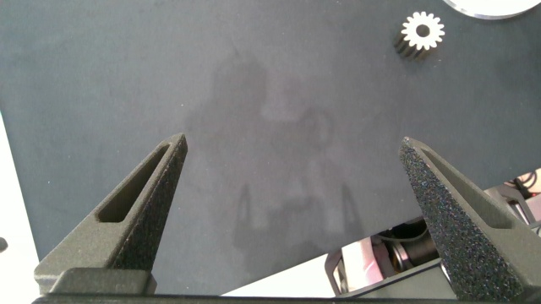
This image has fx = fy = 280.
the spot at pixel (89, 242) distance to camera	6.9 centimeters
direct distance the spot at pixel (229, 219)–the spot at pixel (89, 242)	23.7 centimeters
nearest to cam (the spot at pixel (242, 175)|the spot at pixel (527, 288))	the spot at pixel (527, 288)
the spot at pixel (116, 244) camera distance	6.9 centimeters
Distance (the spot at pixel (242, 175), the spot at pixel (527, 288))	25.8 centimeters
lens-to-spot at pixel (354, 26) distance	31.6 centimeters
